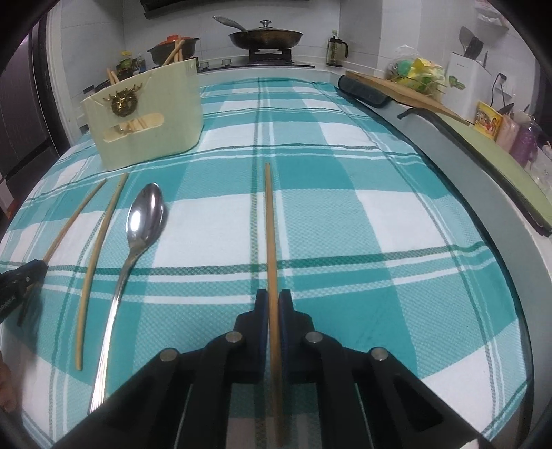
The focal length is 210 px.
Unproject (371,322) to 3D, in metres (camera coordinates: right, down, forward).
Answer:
(0.062, 0.052, 0.114)

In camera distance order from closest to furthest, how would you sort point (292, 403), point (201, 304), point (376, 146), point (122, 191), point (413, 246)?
point (292, 403) < point (201, 304) < point (413, 246) < point (122, 191) < point (376, 146)

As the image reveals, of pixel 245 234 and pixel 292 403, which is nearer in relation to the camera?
pixel 292 403

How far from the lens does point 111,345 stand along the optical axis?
9.9 cm

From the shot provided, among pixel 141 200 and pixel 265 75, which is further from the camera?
pixel 265 75

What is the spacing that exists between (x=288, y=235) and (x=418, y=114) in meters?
0.300

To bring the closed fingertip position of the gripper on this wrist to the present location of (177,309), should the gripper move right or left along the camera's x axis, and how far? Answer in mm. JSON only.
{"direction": "left", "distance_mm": 62}

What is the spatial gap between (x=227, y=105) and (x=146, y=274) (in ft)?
1.282

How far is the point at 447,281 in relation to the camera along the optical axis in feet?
0.415

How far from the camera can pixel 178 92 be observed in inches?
7.45

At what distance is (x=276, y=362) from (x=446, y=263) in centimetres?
16.0

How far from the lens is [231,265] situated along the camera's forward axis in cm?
14.3

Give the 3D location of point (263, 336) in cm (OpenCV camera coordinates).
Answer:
(-0.4, 4.1, 8.3)

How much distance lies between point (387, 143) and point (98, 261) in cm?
40.1

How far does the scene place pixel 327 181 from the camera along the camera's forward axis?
0.201 m

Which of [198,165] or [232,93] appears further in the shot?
[232,93]

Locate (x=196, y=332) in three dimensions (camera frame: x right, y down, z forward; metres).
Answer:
(-0.045, 0.056, 0.112)

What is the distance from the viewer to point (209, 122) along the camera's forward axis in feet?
1.039

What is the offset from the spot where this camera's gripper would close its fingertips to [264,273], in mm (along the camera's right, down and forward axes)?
(-6, -14, 10)

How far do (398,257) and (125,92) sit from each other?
1.086ft

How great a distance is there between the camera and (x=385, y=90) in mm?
290

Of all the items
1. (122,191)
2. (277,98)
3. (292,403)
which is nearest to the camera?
(292,403)

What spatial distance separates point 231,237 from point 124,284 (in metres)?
0.093

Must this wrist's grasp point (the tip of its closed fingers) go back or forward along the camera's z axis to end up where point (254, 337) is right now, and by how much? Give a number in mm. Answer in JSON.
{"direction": "back", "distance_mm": 49}

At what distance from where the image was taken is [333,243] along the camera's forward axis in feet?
0.502

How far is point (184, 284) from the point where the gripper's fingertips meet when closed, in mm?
61

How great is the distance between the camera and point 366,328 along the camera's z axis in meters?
0.112
